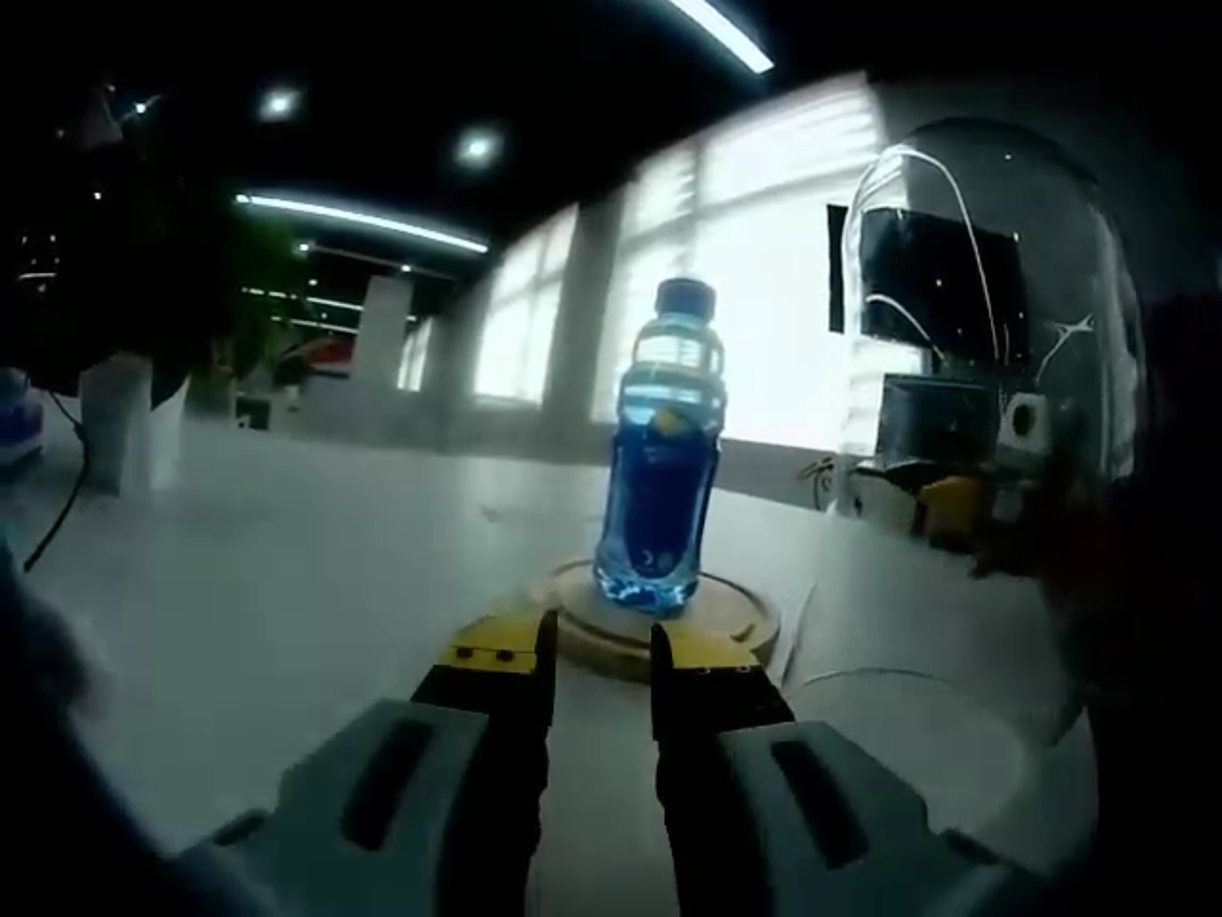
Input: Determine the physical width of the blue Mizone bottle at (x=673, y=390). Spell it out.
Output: sixty-two millimetres
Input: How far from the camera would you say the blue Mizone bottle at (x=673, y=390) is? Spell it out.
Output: two hundred twenty-five millimetres
